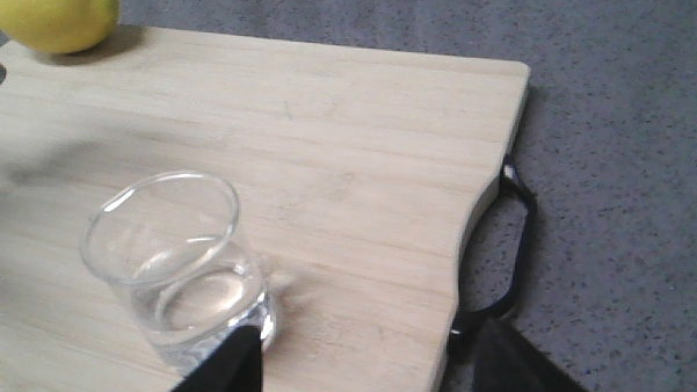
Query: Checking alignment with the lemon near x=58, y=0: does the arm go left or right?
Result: Left
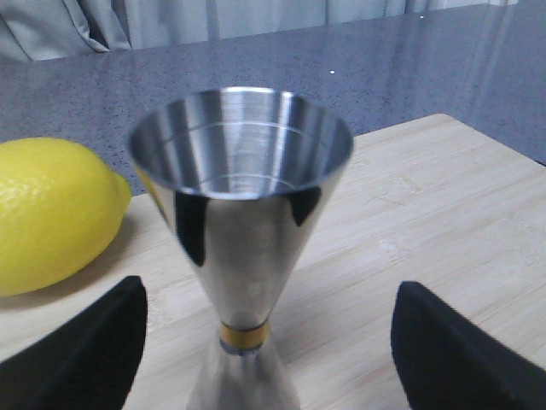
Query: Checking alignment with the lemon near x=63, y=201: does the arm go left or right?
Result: Left
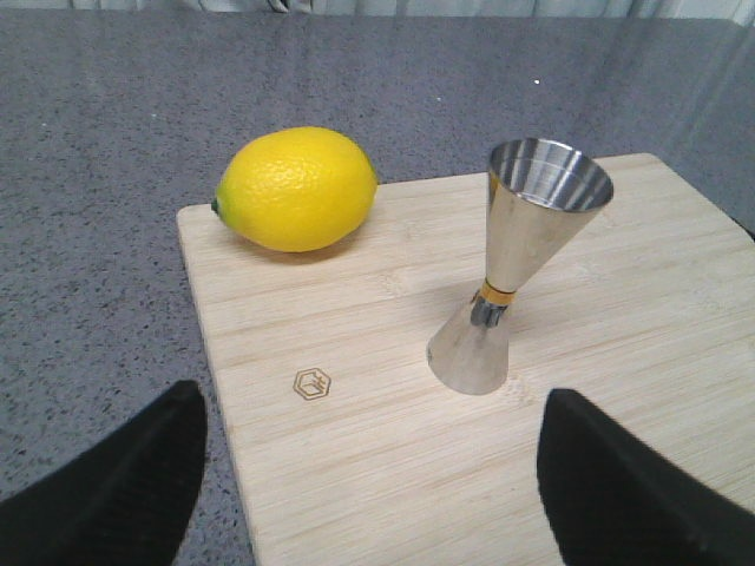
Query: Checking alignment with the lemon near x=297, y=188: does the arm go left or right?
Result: Left
